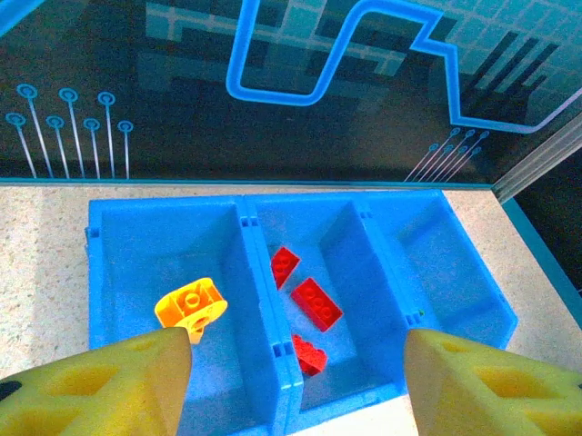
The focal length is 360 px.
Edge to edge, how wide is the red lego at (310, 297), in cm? roughly 3.5 cm
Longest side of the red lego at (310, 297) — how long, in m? roughly 0.065 m
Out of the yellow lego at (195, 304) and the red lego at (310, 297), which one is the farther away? the red lego
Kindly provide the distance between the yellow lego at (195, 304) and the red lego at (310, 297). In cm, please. roughly 16.6 cm
